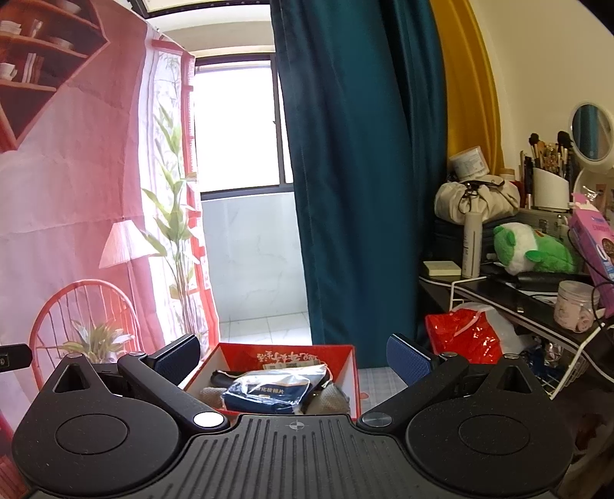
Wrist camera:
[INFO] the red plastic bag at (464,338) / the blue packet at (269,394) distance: 37.1 centimeters.
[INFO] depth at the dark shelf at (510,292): 46.7 centimeters.
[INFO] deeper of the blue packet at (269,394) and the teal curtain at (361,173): The teal curtain.
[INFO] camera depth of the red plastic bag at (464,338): 45.8 centimeters.
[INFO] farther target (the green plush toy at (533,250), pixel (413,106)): Pixel (413,106).
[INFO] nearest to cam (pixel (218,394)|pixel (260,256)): Pixel (218,394).
